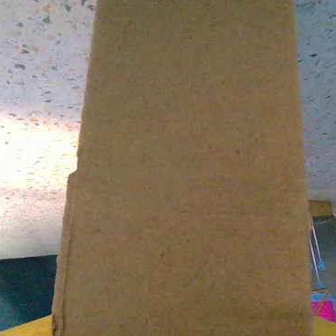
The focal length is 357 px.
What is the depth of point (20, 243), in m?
0.536
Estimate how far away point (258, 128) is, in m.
0.061
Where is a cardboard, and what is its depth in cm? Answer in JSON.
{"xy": [186, 201], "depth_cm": 5.8}
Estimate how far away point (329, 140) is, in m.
0.223
